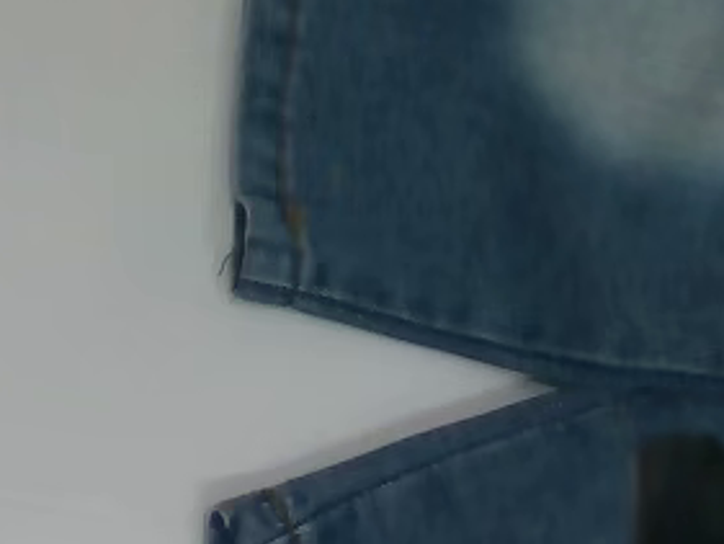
The spot at [253, 460] has a depth from the camera of 43.8 centimetres.
The spot at [76, 302] has a depth from the camera of 44.4 centimetres.
The spot at [475, 444] has a depth from the camera of 44.6 centimetres.
The spot at [400, 493] has a depth from the camera of 43.9 centimetres.
The spot at [611, 504] has a depth from the camera of 44.5 centimetres.
